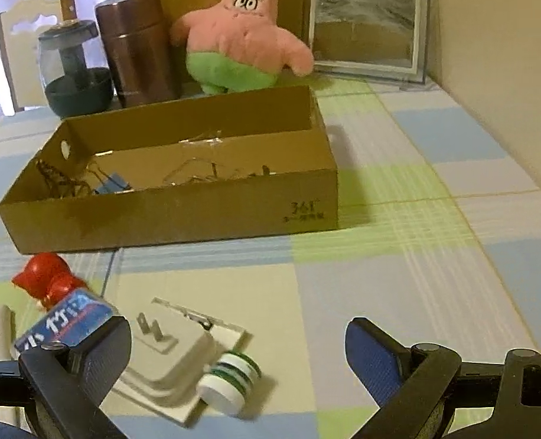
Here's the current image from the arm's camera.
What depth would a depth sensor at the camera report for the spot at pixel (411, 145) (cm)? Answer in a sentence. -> I'd say 53 cm.
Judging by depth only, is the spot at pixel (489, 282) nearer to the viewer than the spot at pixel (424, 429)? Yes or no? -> no
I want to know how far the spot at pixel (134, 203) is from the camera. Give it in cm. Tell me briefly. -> Somewhere near 38 cm.
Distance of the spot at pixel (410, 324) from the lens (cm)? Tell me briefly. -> Looks like 32 cm.
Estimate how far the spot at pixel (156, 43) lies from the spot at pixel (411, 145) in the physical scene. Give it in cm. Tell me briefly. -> Around 42 cm.
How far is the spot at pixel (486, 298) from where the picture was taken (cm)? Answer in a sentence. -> It's about 32 cm away.
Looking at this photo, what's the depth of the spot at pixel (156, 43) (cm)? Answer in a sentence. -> Its depth is about 65 cm.
